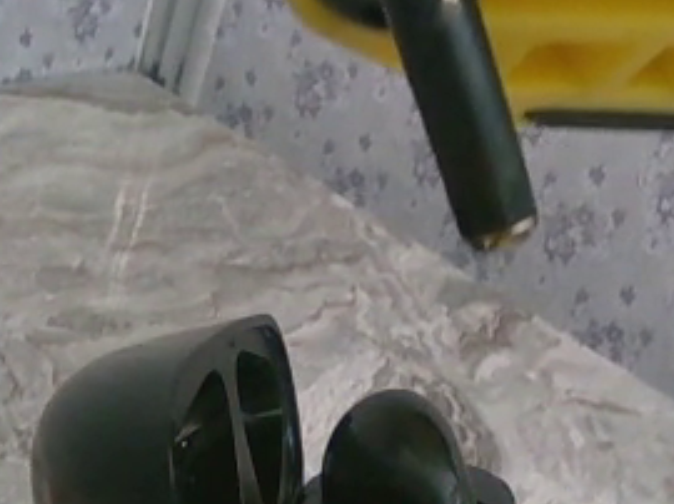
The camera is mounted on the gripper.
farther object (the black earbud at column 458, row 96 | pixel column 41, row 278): pixel column 41, row 278
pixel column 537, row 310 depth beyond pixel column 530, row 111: 616 mm
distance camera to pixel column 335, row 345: 525 mm
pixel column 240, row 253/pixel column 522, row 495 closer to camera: pixel column 522, row 495
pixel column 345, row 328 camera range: 545 mm
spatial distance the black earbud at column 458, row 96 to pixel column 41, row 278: 454 mm
